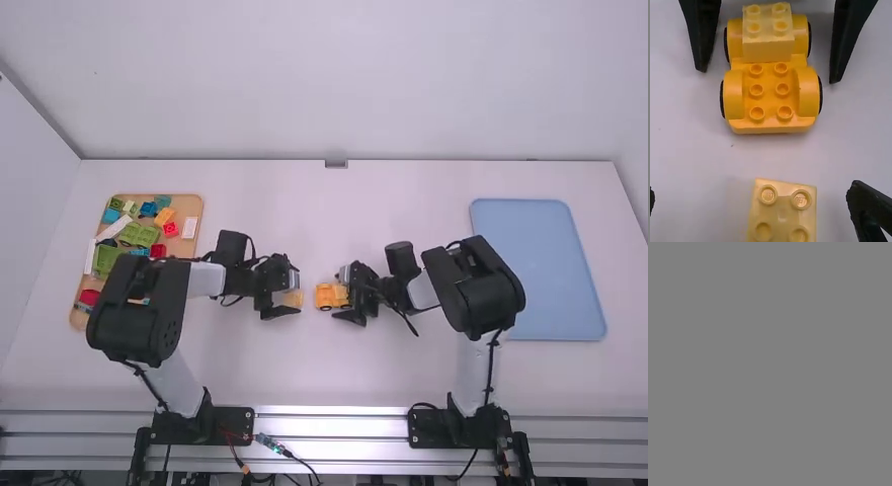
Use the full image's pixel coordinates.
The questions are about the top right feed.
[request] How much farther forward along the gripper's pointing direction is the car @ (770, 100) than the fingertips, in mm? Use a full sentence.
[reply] Along the tool axis, the car @ (770, 100) sits beyond the tool tip by 50 millimetres.
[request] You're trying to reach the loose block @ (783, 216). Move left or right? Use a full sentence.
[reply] With respect to the fingers, the loose block @ (783, 216) is located on the right.
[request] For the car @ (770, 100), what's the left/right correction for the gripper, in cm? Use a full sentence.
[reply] Compared with the fingertips, the car @ (770, 100) sits off to the side by 1.3 centimetres right.
